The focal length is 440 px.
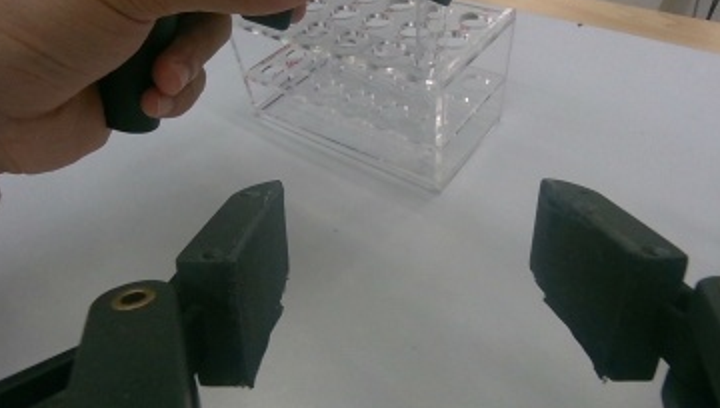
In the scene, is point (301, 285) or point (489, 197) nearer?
point (301, 285)

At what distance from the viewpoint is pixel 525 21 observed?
1.224 ft

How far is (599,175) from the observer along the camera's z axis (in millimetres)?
244

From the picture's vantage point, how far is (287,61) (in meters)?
0.282

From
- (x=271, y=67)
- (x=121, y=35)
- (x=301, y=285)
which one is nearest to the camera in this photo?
(x=121, y=35)

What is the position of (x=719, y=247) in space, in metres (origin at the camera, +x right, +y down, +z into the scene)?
(0.177, 0.021, 0.204)

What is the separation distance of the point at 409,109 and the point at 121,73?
12.8 centimetres

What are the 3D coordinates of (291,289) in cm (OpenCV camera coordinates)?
(-3.4, 4.2, 21.5)

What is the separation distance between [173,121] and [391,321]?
0.227m

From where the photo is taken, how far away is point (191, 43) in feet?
0.572

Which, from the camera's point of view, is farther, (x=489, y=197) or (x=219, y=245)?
(x=489, y=197)

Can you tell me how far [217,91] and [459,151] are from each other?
7.86 inches

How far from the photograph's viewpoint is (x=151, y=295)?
0.231ft

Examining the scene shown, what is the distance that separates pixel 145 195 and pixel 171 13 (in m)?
0.163

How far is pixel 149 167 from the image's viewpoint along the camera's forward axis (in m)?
0.291

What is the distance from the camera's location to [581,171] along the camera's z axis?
24.8 centimetres

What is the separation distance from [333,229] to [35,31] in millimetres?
149

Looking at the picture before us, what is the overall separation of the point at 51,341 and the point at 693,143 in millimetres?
365

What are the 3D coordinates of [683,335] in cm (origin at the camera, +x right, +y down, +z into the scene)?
(5.1, 2.1, 6.5)

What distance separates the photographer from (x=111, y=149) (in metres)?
0.309

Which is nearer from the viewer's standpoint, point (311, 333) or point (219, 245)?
point (219, 245)

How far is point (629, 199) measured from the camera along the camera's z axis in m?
0.230

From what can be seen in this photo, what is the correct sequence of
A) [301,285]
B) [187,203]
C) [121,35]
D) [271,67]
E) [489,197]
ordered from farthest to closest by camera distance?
1. [271,67]
2. [187,203]
3. [489,197]
4. [301,285]
5. [121,35]
